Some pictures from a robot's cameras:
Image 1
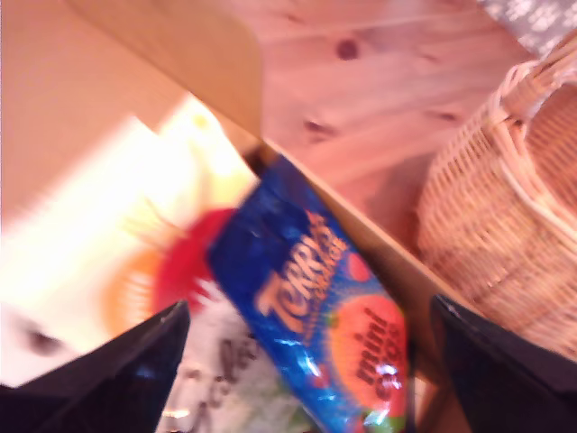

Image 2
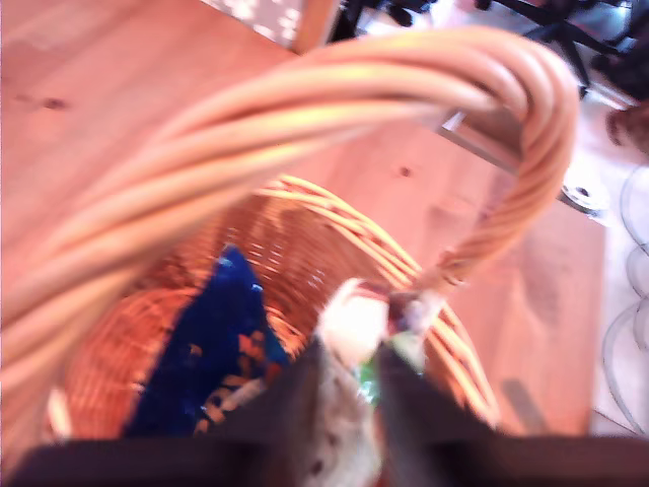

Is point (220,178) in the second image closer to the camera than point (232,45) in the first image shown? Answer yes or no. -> Yes.
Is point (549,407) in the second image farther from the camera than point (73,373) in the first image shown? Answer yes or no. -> Yes.
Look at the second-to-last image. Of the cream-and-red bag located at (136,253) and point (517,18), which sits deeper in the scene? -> Point (517,18).
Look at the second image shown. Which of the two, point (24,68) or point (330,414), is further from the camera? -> Point (24,68).
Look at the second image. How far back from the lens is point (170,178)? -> Roughly 8.4 cm.
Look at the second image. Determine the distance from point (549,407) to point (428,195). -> Roughly 20.3 cm.
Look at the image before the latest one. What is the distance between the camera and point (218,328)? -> Roughly 19.5 cm.
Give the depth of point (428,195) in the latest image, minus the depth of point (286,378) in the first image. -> 26.1 cm.
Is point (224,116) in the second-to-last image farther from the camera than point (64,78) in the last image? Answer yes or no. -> No.
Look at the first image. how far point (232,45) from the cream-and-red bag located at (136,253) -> Roughly 13.0 cm.
